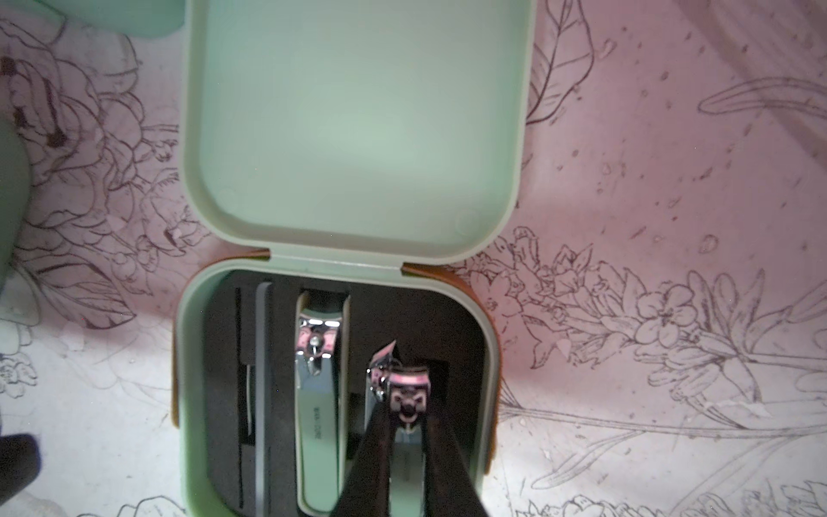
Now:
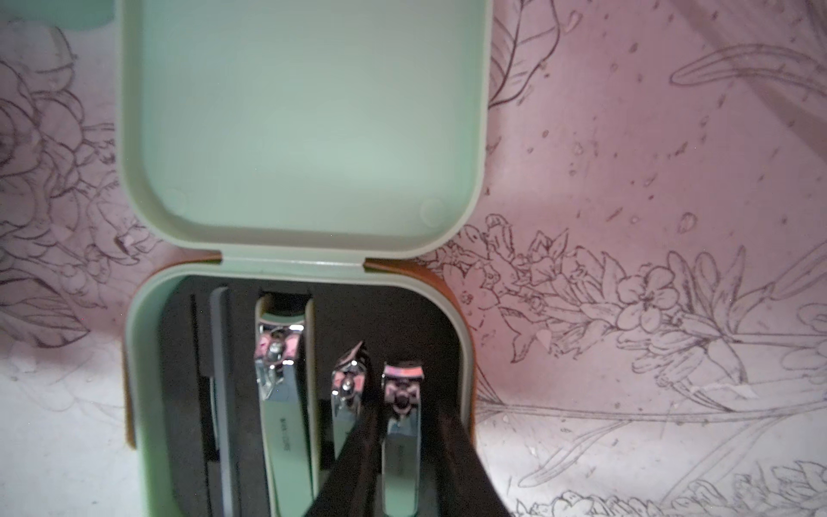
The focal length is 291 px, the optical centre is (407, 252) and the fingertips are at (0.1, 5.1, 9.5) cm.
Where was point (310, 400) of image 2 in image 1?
[342, 392]
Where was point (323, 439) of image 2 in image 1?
[350, 430]
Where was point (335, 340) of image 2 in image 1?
[369, 338]
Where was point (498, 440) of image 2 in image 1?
[514, 442]
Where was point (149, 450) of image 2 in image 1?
[190, 430]
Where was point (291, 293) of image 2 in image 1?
[330, 291]
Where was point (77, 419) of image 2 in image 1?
[118, 397]
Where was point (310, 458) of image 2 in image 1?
[338, 447]
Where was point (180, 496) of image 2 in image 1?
[214, 475]
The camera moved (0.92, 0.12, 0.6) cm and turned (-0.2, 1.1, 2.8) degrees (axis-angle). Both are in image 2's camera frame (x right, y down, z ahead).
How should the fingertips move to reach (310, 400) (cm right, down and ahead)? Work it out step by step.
Match in image 1: (342, 392)
Lens distortion: small
Without the rotation = (342, 392) rotated by (0.2, -1.1, -2.8) degrees = (343, 394)
Disparity in x = 343 − 310 = 33 px
Pixels from centre = 343 − 407 = -64 px
Depth = (focal length × move right − pixels from centre × move ahead) / disparity = (291 × 0.92 − (-64) × 0.6) / 33 = (267.72 − (-38.4)) / 33 = 306.12 / 33 = 9.3 cm
Right of the camera ≈ -3.1 cm
Down from the camera ≈ 4.4 cm
Offset = (right, down, depth) − fingertips = (-3.1, 4.4, 9.3) − (0.1, 5.1, 9.5) = (-3.2, -0.7, -0.2) cm
Between the fingers? maybe
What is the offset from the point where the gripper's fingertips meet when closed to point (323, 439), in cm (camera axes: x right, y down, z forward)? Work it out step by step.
Match in image 1: (350, 430)
Lens distortion: small
Without the rotation = (350, 430) rotated by (0.2, -1.1, -2.8) degrees = (353, 432)
Disparity in x = 353 − 323 = 30 px
Pixels from centre = 353 − 407 = -54 px
Depth = (focal length × move right − pixels from centre × move ahead) / disparity = (291 × 0.92 − (-54) × 0.6) / 30 = (267.72 − (-32.4)) / 30 = 300.12 / 30 = 10.0 cm
Right of the camera ≈ -2.9 cm
Down from the camera ≈ 6.0 cm
Offset = (right, down, depth) − fingertips = (-2.9, 6.0, 10.0) − (0.1, 5.1, 9.5) = (-3.0, 0.9, 0.5) cm
Between the fingers? maybe
